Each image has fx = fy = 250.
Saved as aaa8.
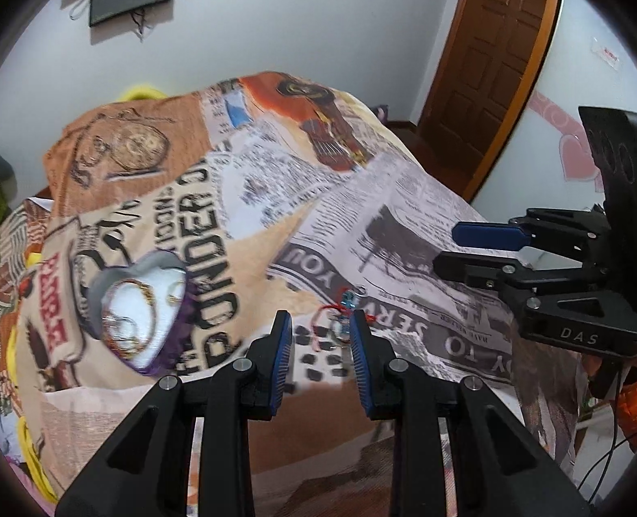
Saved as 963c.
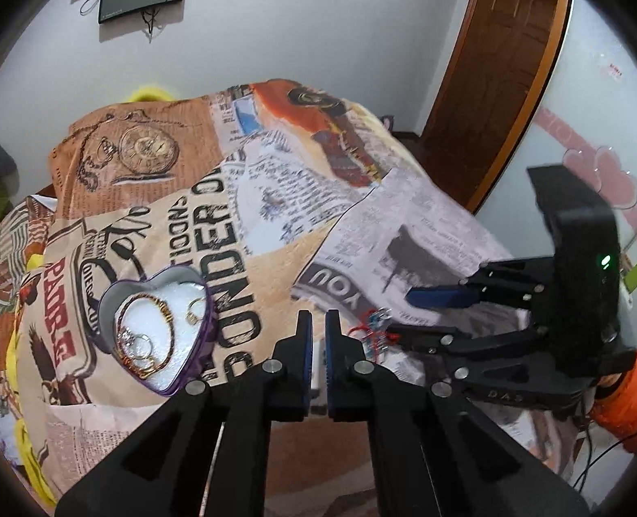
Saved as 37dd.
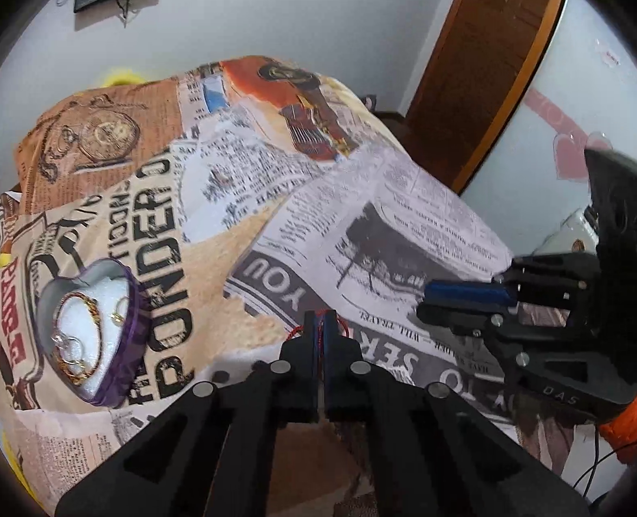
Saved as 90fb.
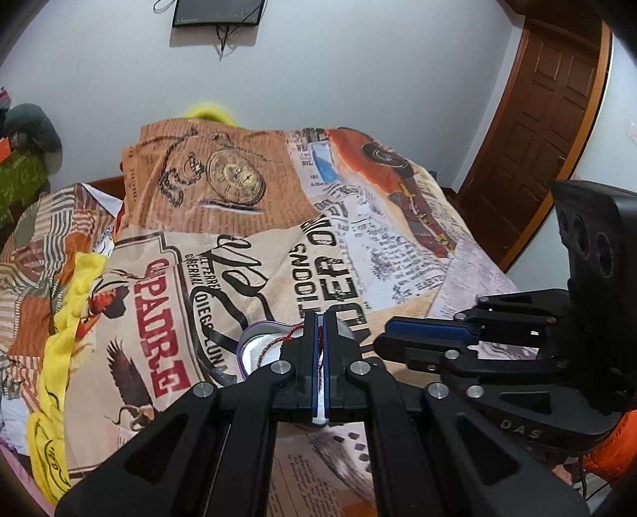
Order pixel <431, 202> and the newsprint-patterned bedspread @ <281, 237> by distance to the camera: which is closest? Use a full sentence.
Looking at pixel <431, 202> and the newsprint-patterned bedspread @ <281, 237>, the camera sits closer to the newsprint-patterned bedspread @ <281, 237>.
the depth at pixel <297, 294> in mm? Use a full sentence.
The z-distance from the camera to pixel <297, 294> is 264 mm.
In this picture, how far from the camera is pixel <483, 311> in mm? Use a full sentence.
Pixel <483, 311> lies at roughly 129 mm from the camera.
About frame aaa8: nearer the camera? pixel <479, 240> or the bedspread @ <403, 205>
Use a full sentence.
Between the bedspread @ <403, 205> and pixel <479, 240>, the nearer to the camera turns out to be pixel <479, 240>.
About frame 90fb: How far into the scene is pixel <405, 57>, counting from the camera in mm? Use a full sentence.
The distance from the camera to pixel <405, 57> is 1066 mm.
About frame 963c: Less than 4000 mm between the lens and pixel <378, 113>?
yes
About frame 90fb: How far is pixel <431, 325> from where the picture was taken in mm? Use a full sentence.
Relative to the camera, pixel <431, 325> sits at a depth of 131 mm.
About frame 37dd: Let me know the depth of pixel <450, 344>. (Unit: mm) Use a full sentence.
Looking through the camera, pixel <450, 344> is about 140 mm away.
